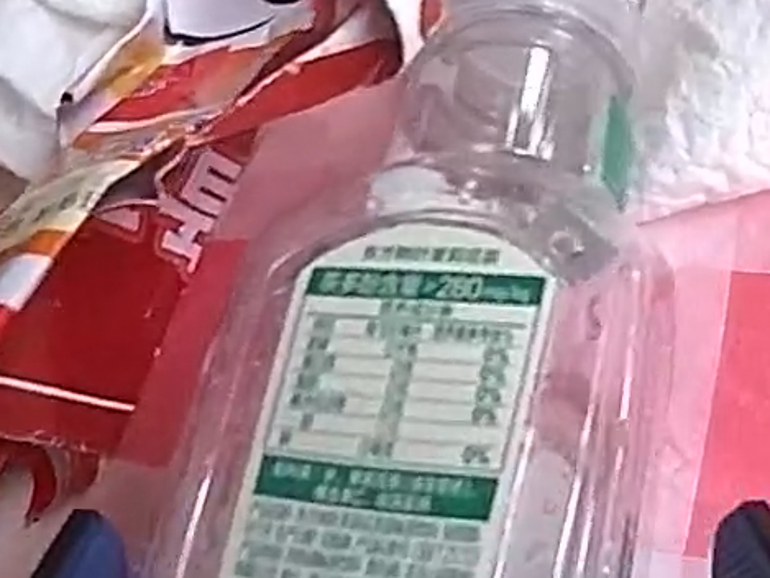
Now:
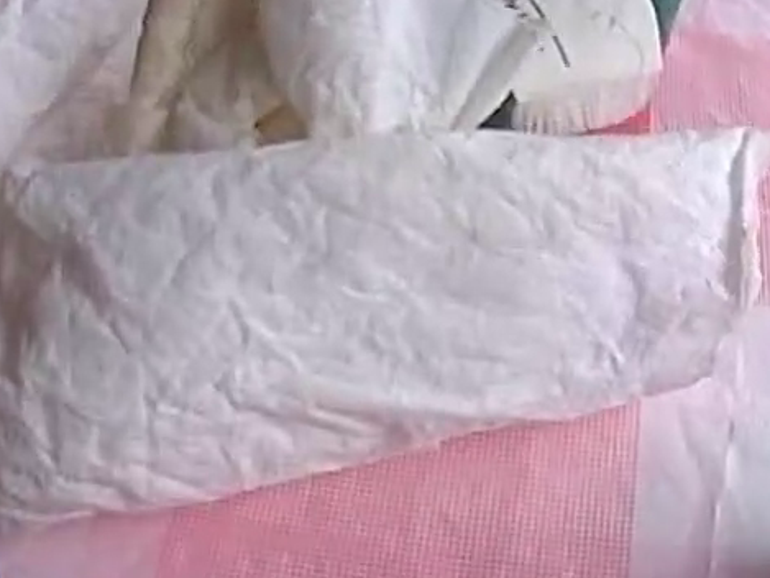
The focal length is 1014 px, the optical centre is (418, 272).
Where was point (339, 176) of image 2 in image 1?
out of view
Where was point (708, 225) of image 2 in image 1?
out of view
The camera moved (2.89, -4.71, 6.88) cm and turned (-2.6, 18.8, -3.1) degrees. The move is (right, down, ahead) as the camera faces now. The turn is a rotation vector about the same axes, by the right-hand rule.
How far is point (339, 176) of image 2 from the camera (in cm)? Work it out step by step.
Match in image 1: out of view, so can't triangulate
Depth by eye ≈ 10.2 cm
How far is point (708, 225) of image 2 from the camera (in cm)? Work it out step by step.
Match in image 1: out of view, so can't triangulate
Depth by eye ≈ 10.6 cm
